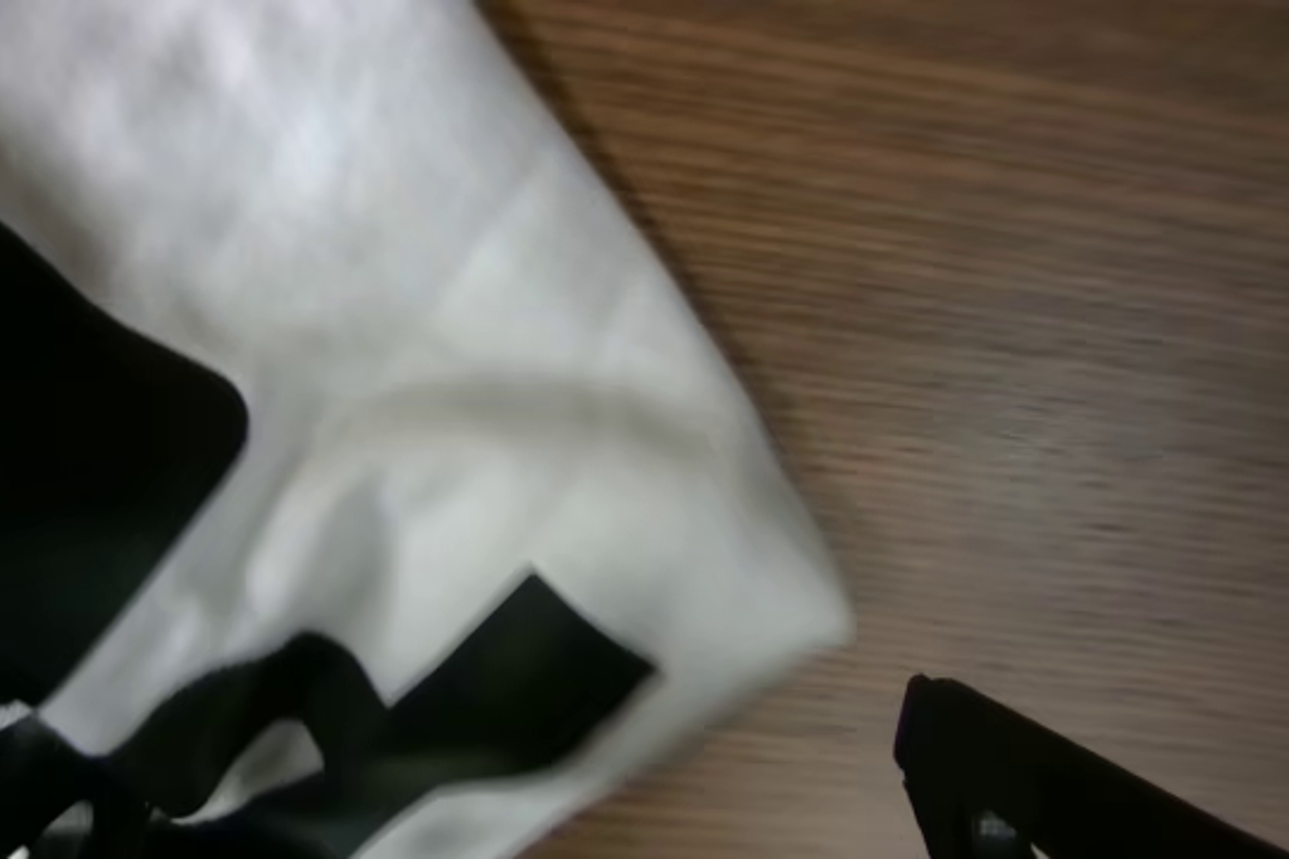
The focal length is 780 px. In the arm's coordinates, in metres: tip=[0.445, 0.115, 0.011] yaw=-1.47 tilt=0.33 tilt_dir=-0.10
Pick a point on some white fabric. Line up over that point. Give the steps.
White fabric: at (290, 170)
Spot straight below the gripper: (535, 659)
Gap right in the picture ≈ -0.033 m
Gap up in the picture ≈ 0.068 m
Picture right, in the arm's axes = (cos(yaw), sin(yaw)) = (cos(-1.47), sin(-1.47)) = (0.101, -0.995)
Picture up, in the arm's axes = (-sin(yaw), cos(yaw)) = (0.995, 0.101)
Move = gap right × picture right + gap up × picture up = -0.033 × (0.101, -0.995) + 0.068 × (0.995, 0.101) = (0.064, 0.040) m
Target = tip + move = (0.445, 0.115) + (0.064, 0.040) = (0.509, 0.155) m
Distance to move = √(0.064² + 0.040²) = 0.075 m
Lined up before the move (within 0.02 m)? 0.075 ≥ 0.02, so no
